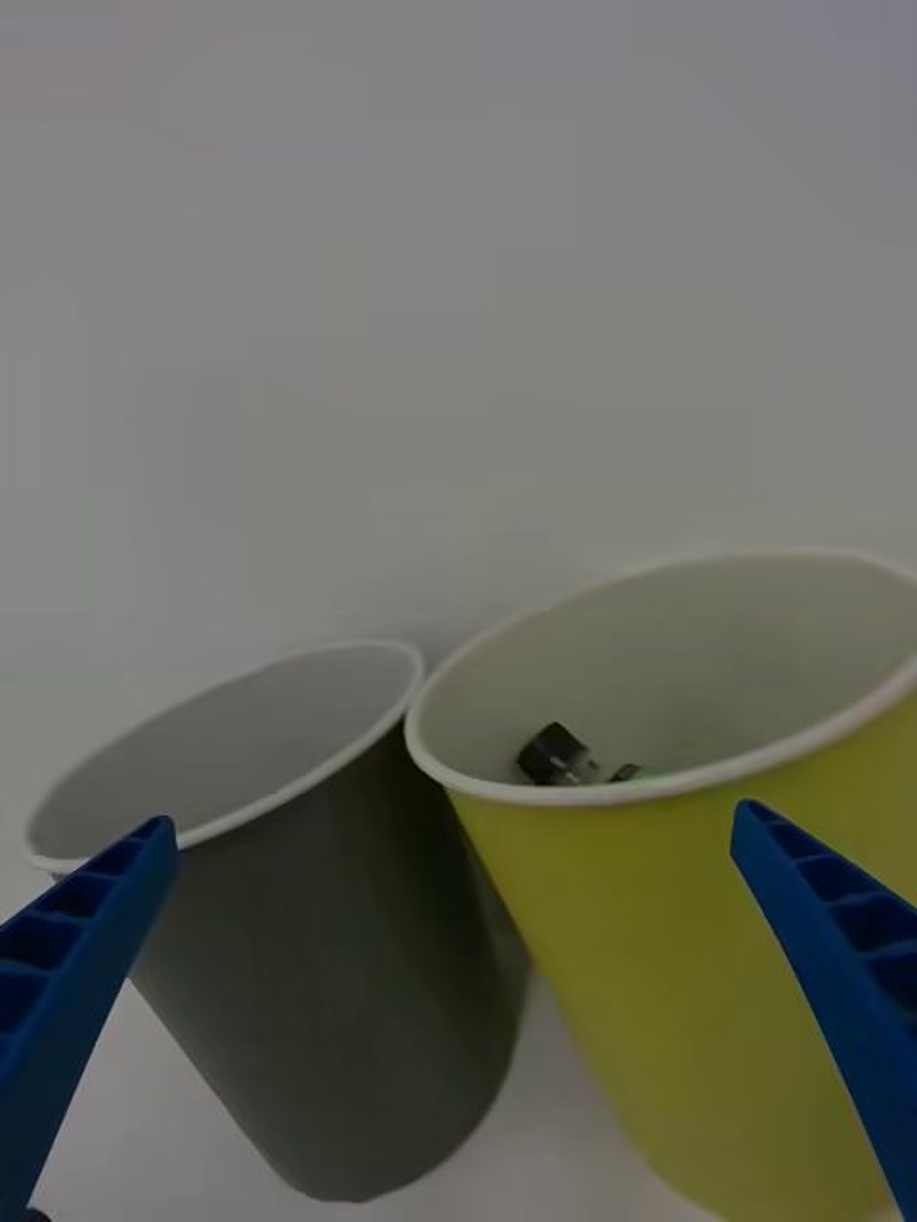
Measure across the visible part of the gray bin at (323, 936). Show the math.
Real size: about 28.1 cm
Edges: (183, 705), (492, 1099)
Apparent size = sqrt((492 - 183)^2 + (1099 - 705)^2) = 501 px
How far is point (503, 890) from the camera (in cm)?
28.9
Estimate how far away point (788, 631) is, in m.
0.347
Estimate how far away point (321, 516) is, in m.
0.418
